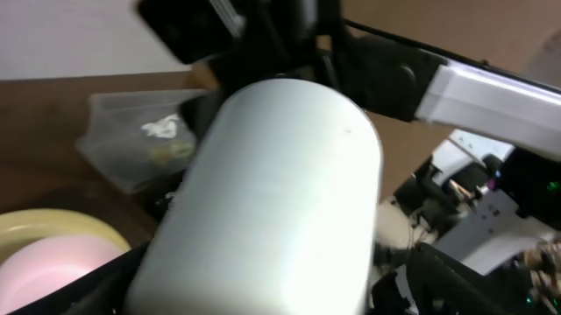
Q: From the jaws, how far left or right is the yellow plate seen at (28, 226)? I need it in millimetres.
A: left by 301
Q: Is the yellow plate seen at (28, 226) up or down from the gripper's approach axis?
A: down
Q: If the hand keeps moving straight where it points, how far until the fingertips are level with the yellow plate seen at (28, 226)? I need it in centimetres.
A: 19.2
